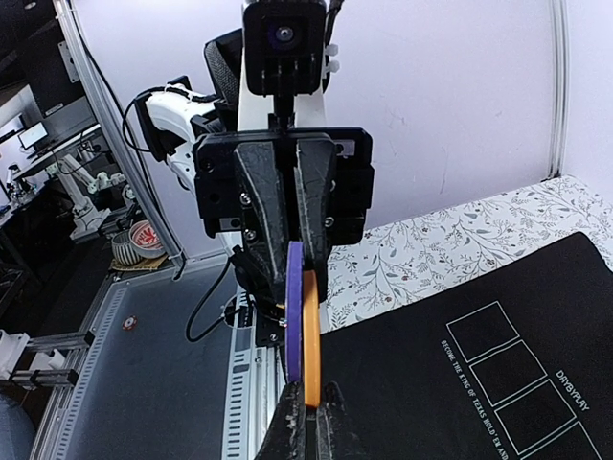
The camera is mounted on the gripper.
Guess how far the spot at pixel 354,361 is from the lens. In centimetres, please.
44.5 centimetres from the camera.
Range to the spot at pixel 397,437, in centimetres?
34.1 centimetres or so.
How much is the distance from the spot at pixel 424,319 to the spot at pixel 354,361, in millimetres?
Looks like 126 millimetres.
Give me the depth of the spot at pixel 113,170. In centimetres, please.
The camera is 103.1 centimetres from the spot at pixel 113,170.
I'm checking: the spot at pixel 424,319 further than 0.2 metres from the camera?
Yep.
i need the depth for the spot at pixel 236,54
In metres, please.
About 0.200 metres from the camera.
